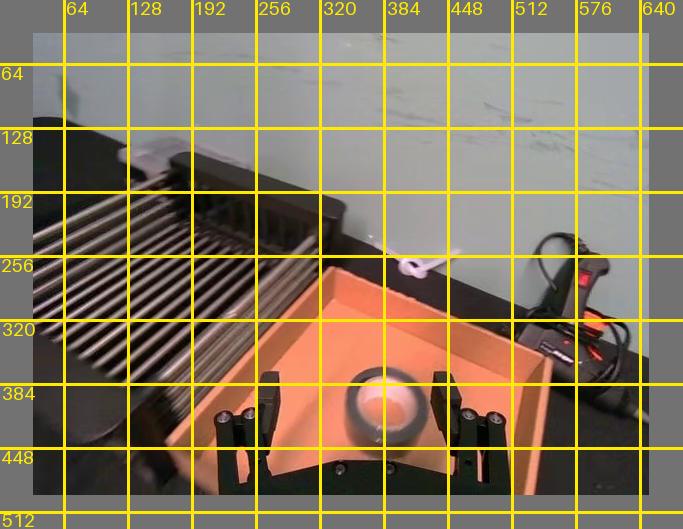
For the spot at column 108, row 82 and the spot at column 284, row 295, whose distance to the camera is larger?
the spot at column 108, row 82
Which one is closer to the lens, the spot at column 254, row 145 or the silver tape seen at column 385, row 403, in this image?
the silver tape seen at column 385, row 403
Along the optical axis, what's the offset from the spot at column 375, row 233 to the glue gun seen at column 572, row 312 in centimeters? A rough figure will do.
-15 cm
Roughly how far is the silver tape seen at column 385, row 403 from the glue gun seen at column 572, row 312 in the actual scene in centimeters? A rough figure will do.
17 cm
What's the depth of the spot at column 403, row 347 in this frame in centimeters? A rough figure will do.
34 cm
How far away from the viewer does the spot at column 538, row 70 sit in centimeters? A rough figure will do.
28 cm
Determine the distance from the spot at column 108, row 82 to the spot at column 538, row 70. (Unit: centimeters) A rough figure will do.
64 cm
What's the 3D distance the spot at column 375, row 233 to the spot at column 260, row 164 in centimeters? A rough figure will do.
18 cm
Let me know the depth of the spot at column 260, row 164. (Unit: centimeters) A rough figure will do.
50 cm
